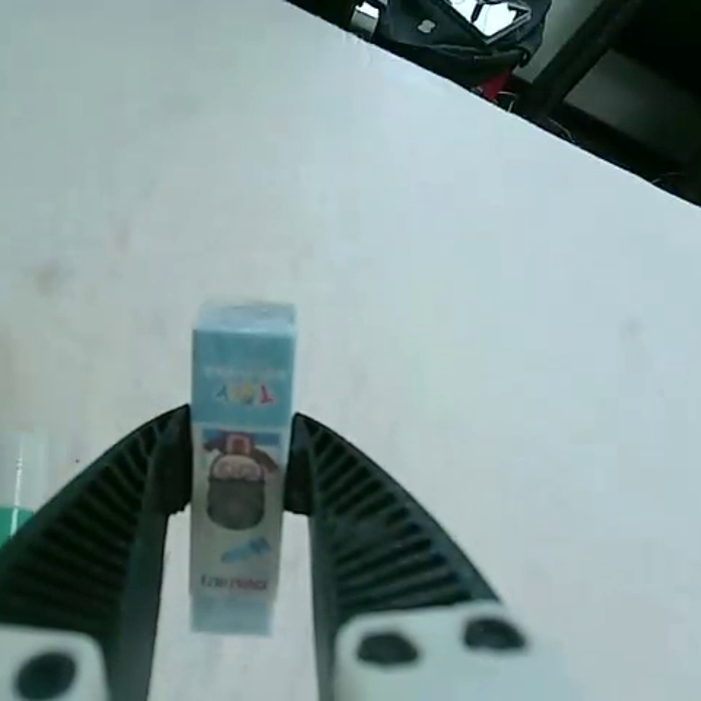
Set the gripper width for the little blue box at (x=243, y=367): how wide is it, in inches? 0.7 inches.
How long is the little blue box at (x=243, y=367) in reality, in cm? 7.0 centimeters.
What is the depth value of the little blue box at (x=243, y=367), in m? 0.123 meters.
